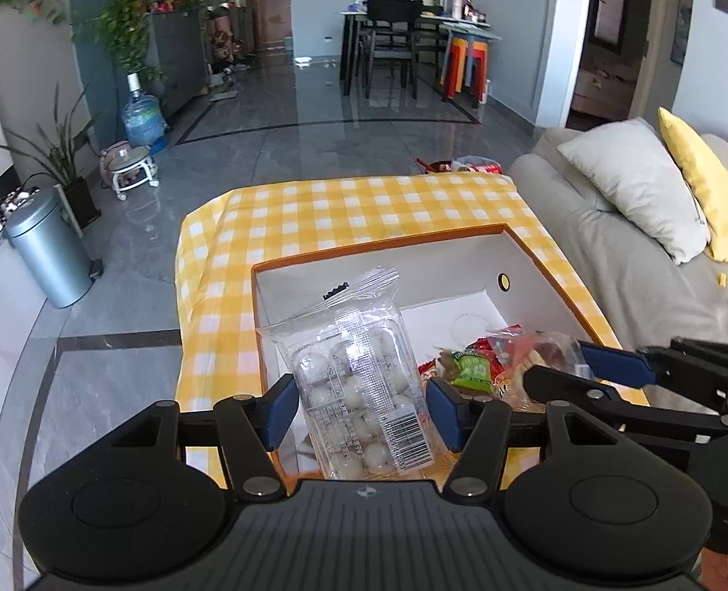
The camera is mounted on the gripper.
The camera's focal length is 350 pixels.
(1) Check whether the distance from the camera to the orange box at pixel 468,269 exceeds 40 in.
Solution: no
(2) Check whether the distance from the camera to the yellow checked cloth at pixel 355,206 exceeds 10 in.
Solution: yes
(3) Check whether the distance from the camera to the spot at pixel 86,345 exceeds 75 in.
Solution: no
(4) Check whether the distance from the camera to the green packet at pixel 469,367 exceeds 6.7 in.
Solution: yes
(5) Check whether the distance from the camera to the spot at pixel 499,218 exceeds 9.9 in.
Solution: yes
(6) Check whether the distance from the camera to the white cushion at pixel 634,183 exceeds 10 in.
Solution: yes
